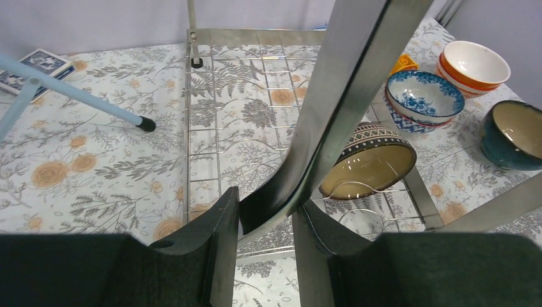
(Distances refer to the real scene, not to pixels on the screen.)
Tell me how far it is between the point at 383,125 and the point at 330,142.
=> Around 23.8 centimetres
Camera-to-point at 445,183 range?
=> Around 42.8 centimetres
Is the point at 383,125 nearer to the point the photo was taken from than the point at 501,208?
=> Nope
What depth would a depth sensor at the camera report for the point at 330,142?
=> Around 8.6 centimetres
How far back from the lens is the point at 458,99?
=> Around 42.9 centimetres
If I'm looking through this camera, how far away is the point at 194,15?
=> Around 48.8 centimetres
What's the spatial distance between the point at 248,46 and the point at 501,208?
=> Around 48.3 centimetres
